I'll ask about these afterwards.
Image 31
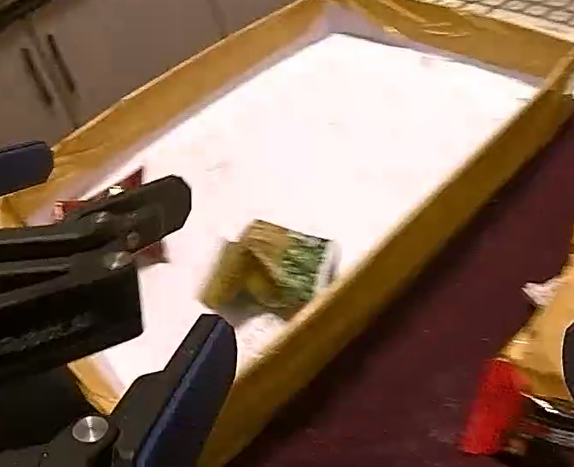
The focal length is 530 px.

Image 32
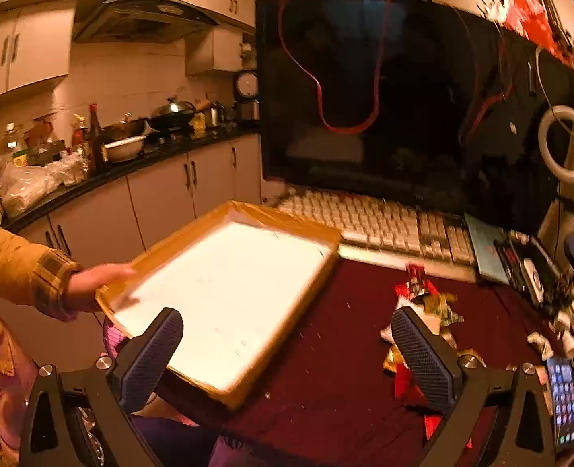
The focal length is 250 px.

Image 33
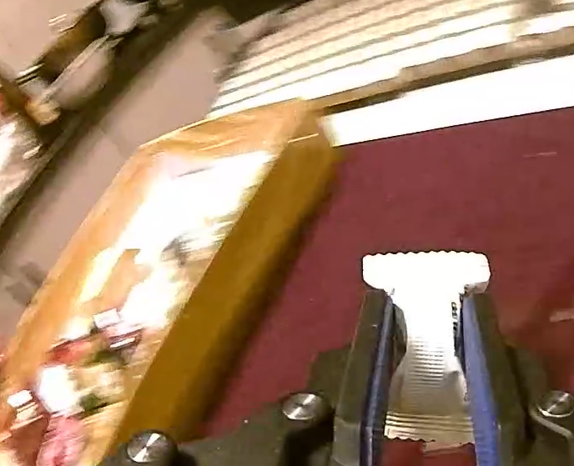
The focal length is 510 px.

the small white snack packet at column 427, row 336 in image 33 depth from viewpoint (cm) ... 11.5
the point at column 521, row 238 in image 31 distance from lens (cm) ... 23.3
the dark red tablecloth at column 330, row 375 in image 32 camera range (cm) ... 22.5
